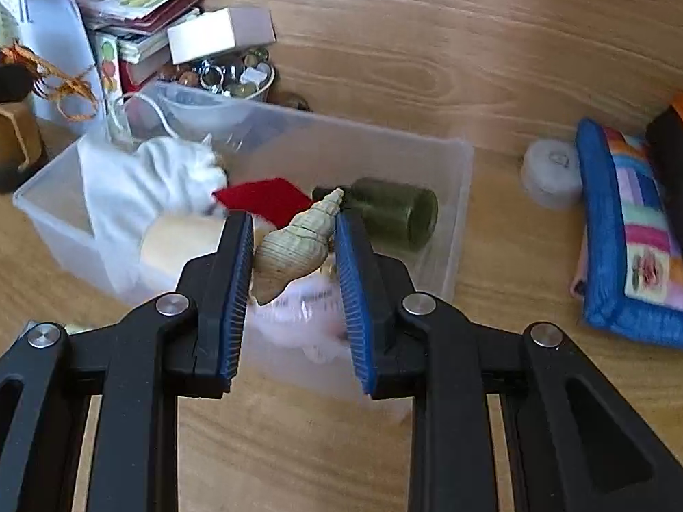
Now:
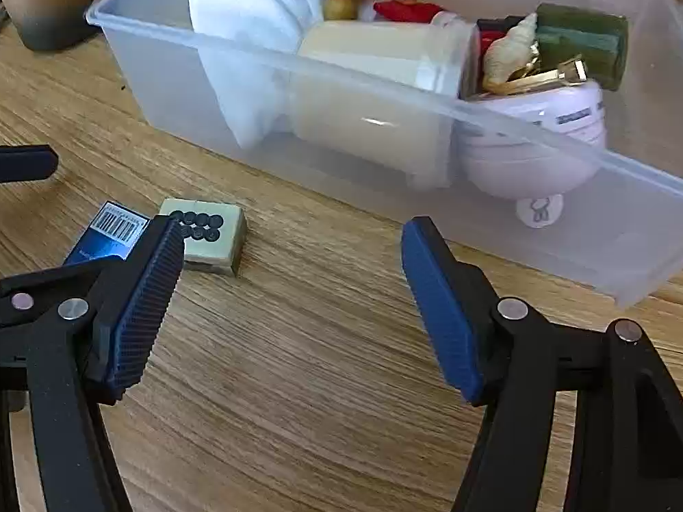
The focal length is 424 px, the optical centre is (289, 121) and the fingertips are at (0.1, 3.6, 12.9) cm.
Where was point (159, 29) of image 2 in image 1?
[58, 223]
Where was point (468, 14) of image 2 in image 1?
[305, 185]
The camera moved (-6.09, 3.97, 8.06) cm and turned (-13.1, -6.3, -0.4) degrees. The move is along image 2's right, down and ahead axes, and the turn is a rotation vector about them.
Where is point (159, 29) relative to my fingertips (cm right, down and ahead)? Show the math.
Same point in image 1: (58, 223)
Lens distortion: too large to triangulate
Depth by eye ~ 15.0 cm
Right of the camera ~ -4.8 cm
Down from the camera ~ -3.4 cm
Offset = (right, down, depth) - fingertips = (-4.8, -3.4, 15.0) - (0.1, 3.6, 12.9) = (-4.9, -7.0, 2.1) cm
Between the fingers? no
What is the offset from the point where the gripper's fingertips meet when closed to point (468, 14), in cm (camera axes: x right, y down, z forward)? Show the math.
Same point in image 1: (305, 185)
Lens distortion: too large to triangulate
Depth by eye ~ 24.5 cm
Right of the camera ~ 11.3 cm
Down from the camera ~ -6.8 cm
Offset = (right, down, depth) - fingertips = (11.3, -6.8, 24.5) - (0.1, 3.6, 12.9) = (11.2, -10.4, 11.6) cm
Between the fingers? no
